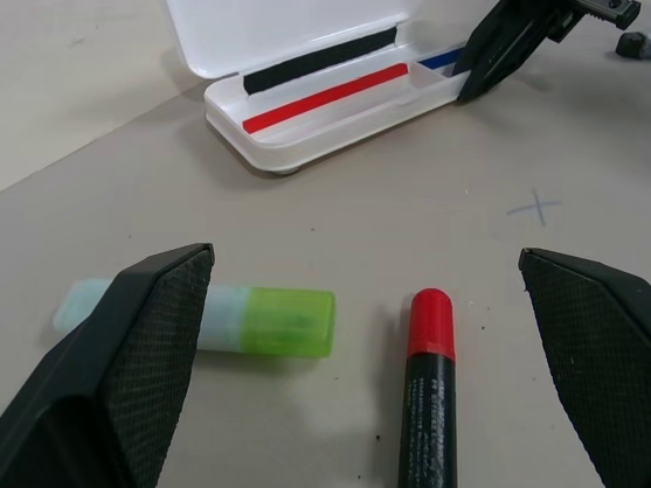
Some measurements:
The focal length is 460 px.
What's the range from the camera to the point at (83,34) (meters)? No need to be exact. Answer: 0.39 meters from the camera.
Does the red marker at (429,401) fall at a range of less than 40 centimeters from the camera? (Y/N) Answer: Y
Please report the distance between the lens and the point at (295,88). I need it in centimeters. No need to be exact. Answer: Roughly 31 centimeters.
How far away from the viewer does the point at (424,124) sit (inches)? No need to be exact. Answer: I'd say 11 inches.
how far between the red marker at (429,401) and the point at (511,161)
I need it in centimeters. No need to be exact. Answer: roughly 15 centimeters
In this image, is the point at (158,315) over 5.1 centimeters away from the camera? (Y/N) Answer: Y
